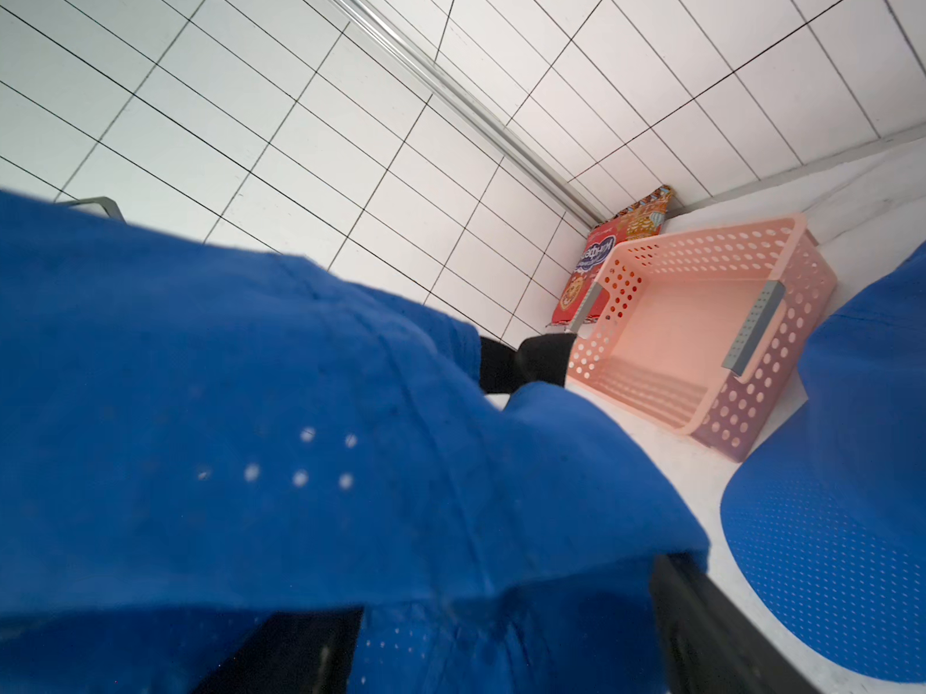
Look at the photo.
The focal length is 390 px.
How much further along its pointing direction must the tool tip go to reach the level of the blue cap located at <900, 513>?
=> 10cm more.
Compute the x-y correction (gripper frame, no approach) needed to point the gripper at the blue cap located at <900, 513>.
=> It's 22cm to the right and 9cm down.
